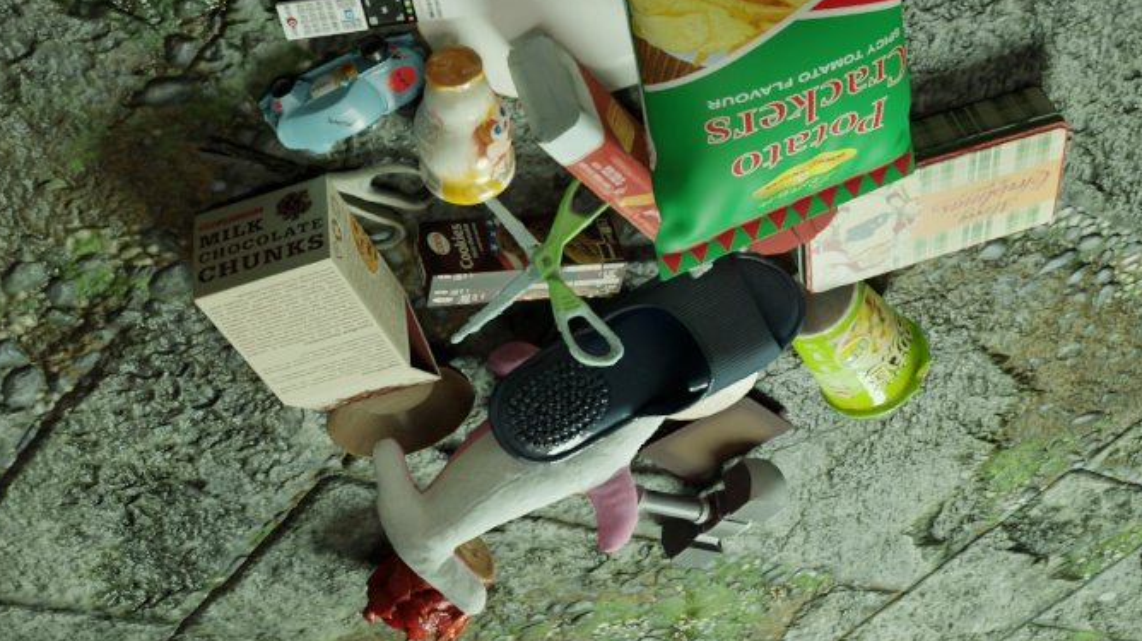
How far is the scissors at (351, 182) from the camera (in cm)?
103.8
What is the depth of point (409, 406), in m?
1.195
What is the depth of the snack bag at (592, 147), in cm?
101.8
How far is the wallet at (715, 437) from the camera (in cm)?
138.0
